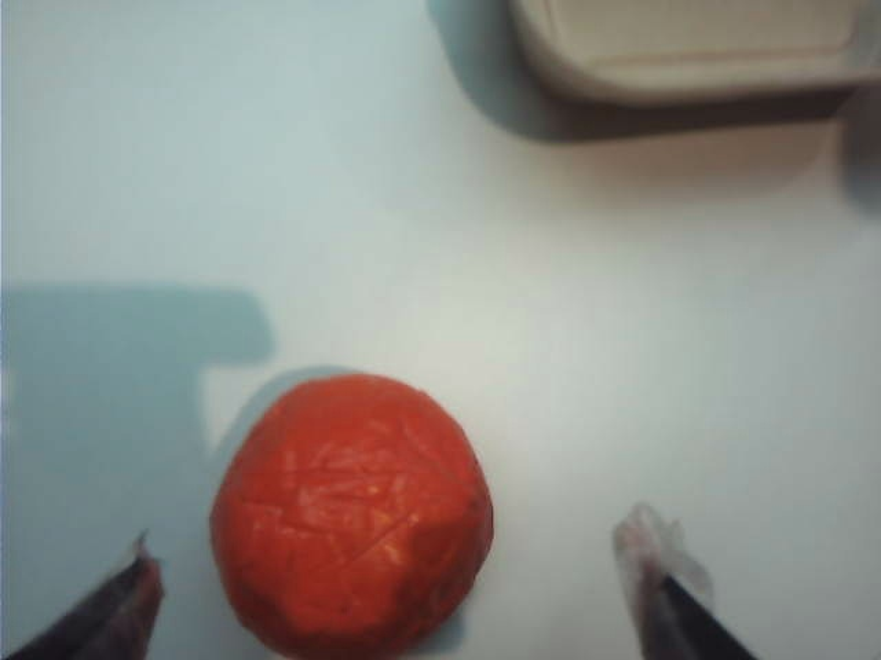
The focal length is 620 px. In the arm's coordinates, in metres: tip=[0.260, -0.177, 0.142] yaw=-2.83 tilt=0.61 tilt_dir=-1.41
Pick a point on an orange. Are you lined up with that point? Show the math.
Orange: at (354, 516)
Spot straight below the gripper: (387, 522)
Gap right in the image ≈ -0.007 m
Gap up in the image ≈ 0.001 m
Image right, in the arm's axes = (cos(yaw), sin(yaw)) = (cos(-2.83), sin(-2.83)) = (-0.952, -0.307)
Image up, in the arm's axes = (-sin(yaw), cos(yaw)) = (0.307, -0.952)
Move = gap right × image right + gap up × image up = -0.007 × (-0.952, -0.307) + 0.001 × (0.307, -0.952) = (0.007, 0.001) m
New position = tip + move = (0.260, -0.177) + (0.007, 0.001) = (0.267, -0.176) m
Distance to move = √(0.007² + 0.001²) = 0.007 m
Lined up (within 0.02 m)? 0.007 < 0.02, so yes
